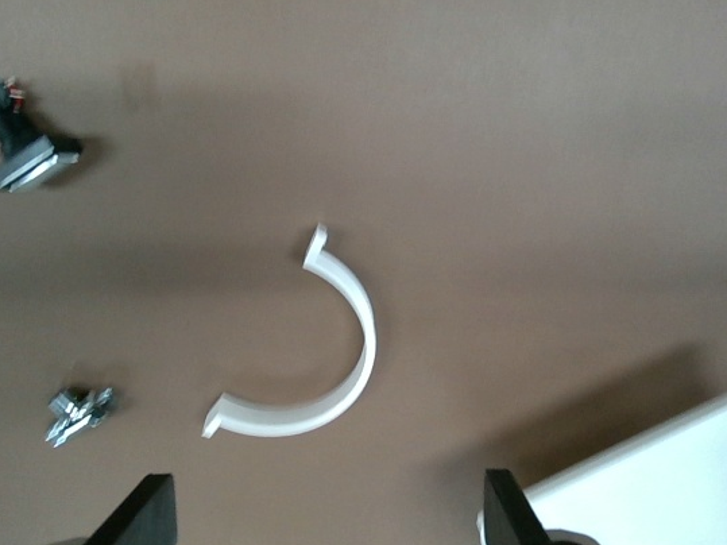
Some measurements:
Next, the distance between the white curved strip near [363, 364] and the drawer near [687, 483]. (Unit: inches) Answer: Approx. 11.0 inches.
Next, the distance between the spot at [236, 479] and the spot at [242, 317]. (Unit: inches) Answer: Approx. 6.4 inches.
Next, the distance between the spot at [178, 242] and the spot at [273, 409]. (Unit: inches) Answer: Approx. 6.3 inches.
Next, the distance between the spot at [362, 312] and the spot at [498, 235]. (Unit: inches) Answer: Approx. 4.7 inches.
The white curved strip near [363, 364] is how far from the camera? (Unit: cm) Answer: Approx. 41.5 centimeters.
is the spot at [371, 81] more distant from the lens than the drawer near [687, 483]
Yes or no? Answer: No.
